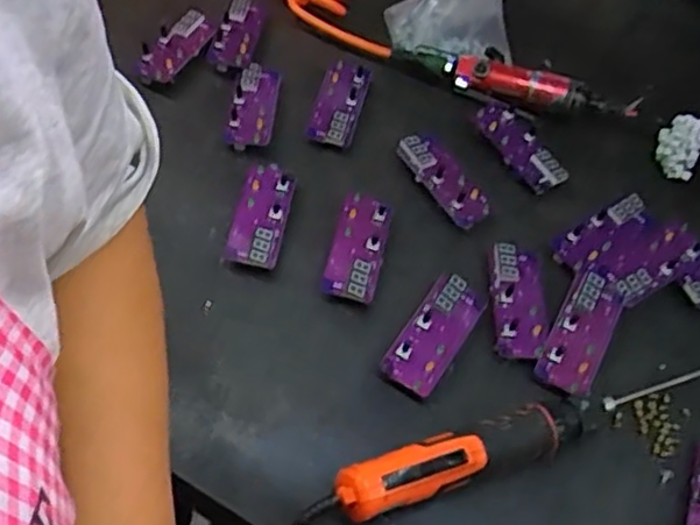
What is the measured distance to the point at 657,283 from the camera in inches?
27.76

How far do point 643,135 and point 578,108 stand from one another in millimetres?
70

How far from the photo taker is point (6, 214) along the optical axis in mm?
198

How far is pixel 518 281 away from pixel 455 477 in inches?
8.03

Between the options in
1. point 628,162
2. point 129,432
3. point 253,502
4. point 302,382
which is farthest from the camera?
point 628,162

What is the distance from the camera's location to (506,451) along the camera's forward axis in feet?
1.998

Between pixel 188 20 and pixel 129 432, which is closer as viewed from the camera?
pixel 129 432

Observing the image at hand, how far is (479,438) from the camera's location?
0.591 m

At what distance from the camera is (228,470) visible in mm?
614

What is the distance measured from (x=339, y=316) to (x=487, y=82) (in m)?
0.309

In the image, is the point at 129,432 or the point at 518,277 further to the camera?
the point at 518,277

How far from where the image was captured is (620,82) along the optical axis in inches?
33.23

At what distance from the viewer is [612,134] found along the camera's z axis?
0.811 m

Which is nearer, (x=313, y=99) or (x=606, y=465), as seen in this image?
(x=606, y=465)

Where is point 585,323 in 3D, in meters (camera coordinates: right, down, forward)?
(0.201, 0.052, 0.671)

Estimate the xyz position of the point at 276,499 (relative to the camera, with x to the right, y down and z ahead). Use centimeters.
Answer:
(-5.6, 18.2, 59.3)

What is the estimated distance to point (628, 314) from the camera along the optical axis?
2.228 ft

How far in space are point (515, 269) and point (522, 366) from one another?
0.091m

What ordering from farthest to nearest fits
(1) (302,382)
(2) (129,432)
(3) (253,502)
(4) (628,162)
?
(4) (628,162) > (1) (302,382) > (3) (253,502) > (2) (129,432)

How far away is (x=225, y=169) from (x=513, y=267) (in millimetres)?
295

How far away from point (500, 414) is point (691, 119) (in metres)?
0.364

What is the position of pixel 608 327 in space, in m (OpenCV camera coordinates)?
(0.220, 0.056, 0.669)

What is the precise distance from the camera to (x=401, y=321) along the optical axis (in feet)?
2.237
